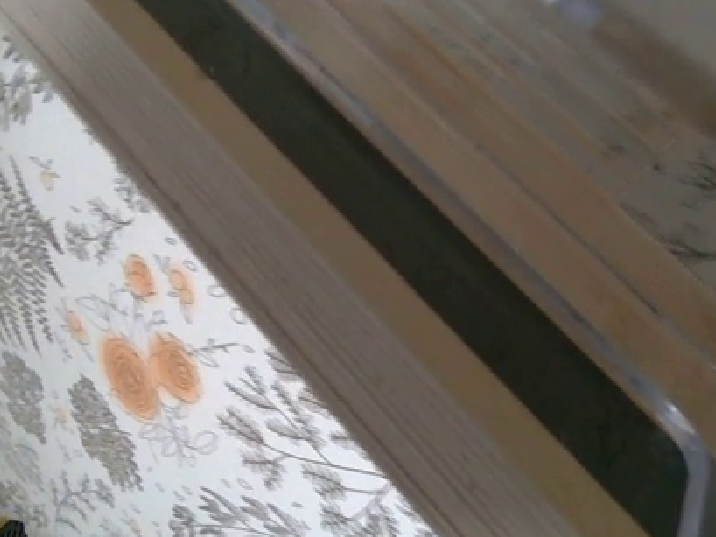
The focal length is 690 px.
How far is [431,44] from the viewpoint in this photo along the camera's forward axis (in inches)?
5.79

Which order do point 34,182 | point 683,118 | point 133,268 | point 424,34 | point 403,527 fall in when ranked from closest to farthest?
point 683,118
point 424,34
point 403,527
point 133,268
point 34,182

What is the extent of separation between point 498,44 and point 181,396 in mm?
191

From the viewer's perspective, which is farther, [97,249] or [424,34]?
[97,249]

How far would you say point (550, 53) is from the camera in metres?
0.132

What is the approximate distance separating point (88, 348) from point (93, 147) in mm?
105

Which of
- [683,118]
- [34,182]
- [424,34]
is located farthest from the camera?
[34,182]

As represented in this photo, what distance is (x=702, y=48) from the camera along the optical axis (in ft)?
0.375

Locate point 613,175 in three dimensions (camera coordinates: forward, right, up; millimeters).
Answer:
(131, 49, 18)

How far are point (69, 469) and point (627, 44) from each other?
372 millimetres

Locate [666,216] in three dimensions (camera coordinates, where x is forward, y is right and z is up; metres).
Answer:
(0.127, 0.058, 0.010)

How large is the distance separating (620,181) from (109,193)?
19.0 centimetres

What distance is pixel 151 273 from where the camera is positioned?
0.835ft

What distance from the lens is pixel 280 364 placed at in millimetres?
221

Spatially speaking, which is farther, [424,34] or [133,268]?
[133,268]

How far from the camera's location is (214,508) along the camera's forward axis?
0.283 meters

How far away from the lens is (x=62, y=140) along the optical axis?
26.7cm

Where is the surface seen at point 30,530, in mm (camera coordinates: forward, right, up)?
(483, -235, -188)

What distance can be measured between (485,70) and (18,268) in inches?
10.93

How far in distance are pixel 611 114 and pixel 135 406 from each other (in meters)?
0.243

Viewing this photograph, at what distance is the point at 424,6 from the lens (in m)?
0.146

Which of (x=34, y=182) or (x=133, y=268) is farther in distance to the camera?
(x=34, y=182)

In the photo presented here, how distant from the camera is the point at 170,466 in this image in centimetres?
29.8
